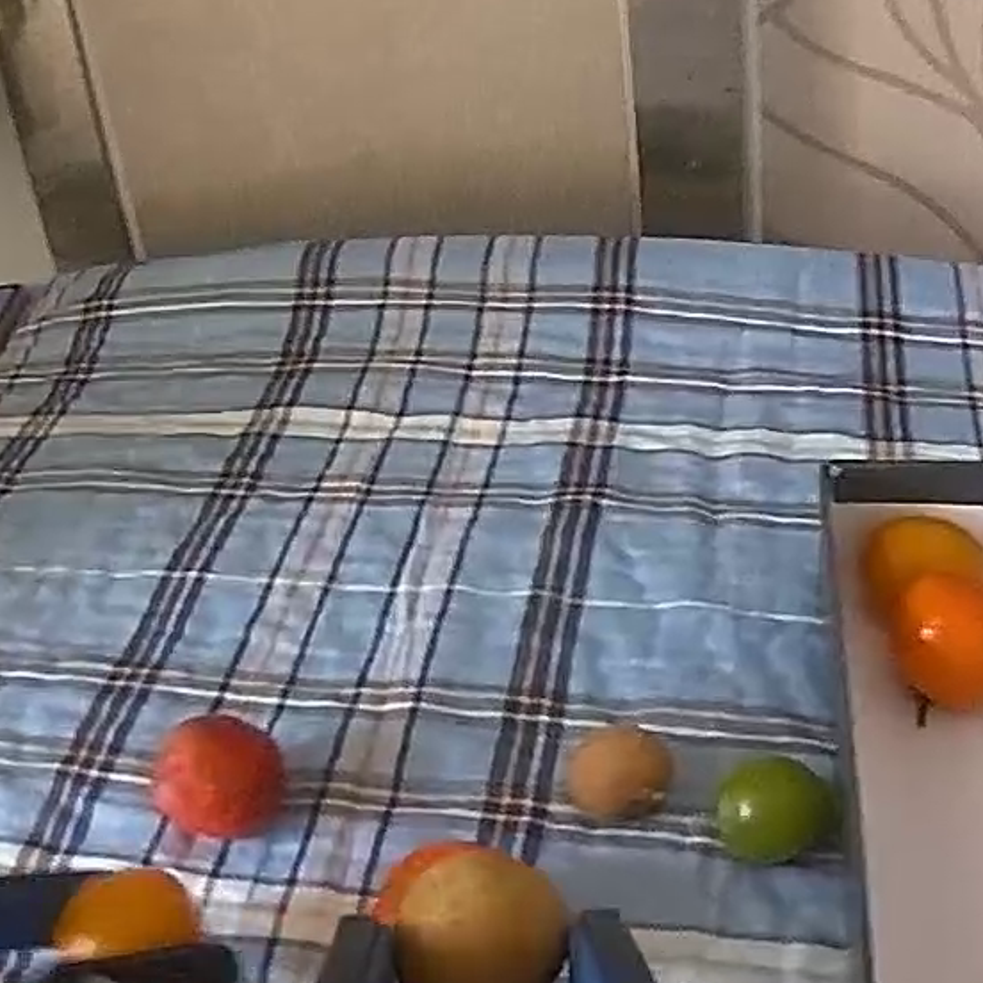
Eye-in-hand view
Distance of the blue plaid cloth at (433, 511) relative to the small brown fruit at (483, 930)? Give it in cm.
~32.4 cm
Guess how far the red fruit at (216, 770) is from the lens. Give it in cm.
~33.3 cm
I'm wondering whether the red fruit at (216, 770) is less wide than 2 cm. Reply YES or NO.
NO
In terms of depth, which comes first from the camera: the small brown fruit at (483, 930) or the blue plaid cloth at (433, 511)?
The small brown fruit
